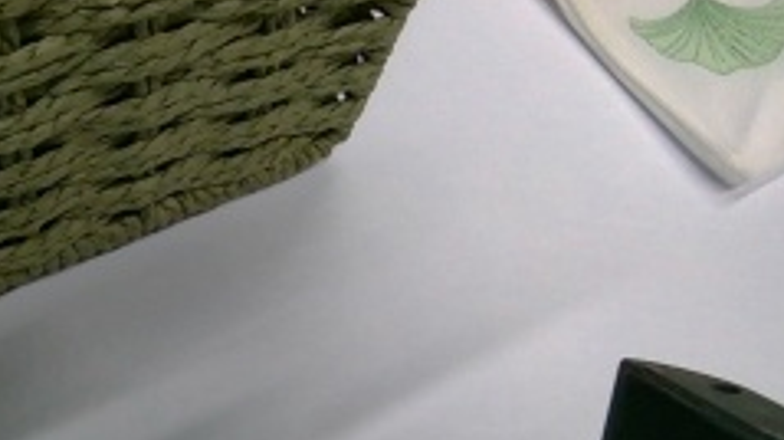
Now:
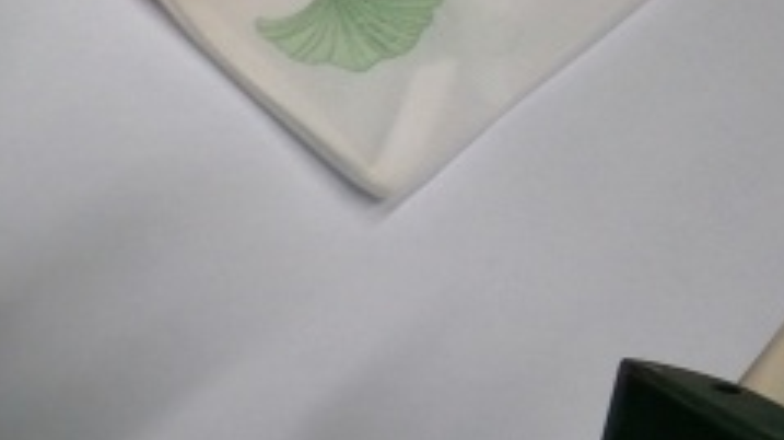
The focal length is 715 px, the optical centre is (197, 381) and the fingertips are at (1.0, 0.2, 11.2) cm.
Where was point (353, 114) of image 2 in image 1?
[715, 108]
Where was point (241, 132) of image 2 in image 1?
[612, 109]
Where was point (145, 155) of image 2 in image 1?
[530, 114]
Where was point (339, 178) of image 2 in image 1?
[695, 163]
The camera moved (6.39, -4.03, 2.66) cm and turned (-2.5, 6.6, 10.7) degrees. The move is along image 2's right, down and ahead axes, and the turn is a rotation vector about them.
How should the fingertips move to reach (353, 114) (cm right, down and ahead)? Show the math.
Match in image 1: (715, 108)
Lens distortion: small
Corrected for the turn = (715, 108) rotated by (2.5, -6.6, -10.7) degrees = (550, 12)
Shift in x = 550 − 353 = 197 px
Pixels from centre = 550 − 197 = 353 px
Depth = (focal length × move right − pixels from centre × move ahead) / shift = (715 × 6.39 − 353 × 2.66) / 197 = (4568.85 − 938.98) / 197 = 3629.87 / 197 = 18.4 cm
Right of the camera = (x − centre x) × depth / focal length = (353 − 197) × 18.4 / 715 = 4.0 cm
Down from the camera = (y − centre y) × depth / focal length = (114 − 381) × 18.4 / 715 = -6.9 cm
From the fingertips = (right, down, depth) − fingertips = (4.0, -6.9, 18.4) − (1.0, 0.2, 11.2) = (3.0, -7.1, 7.2) cm
Between the fingers? no
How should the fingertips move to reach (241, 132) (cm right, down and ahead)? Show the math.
Match in image 1: (612, 109)
Lens distortion: small
Corrected for the turn = (612, 109) rotated by (2.5, -6.6, -10.7) degrees = (458, 26)
Shift in x = 458 − 241 = 217 px
Pixels from centre = 458 − 197 = 261 px
Depth = (focal length × move right − pixels from centre × move ahead) / shift = (715 × 6.39 − 261 × 2.66) / 217 = (4568.85 − 694.26) / 217 = 3874.59 / 217 = 17.9 cm
Right of the camera = (x − centre x) × depth / focal length = (241 − 197) × 17.9 / 715 = 1.1 cm
Down from the camera = (y − centre y) × depth / focal length = (132 − 381) × 17.9 / 715 = -6.2 cm
From the fingertips = (right, down, depth) − fingertips = (1.1, -6.2, 17.9) − (1.0, 0.2, 11.2) = (0.1, -6.4, 6.7) cm
Between the fingers? no
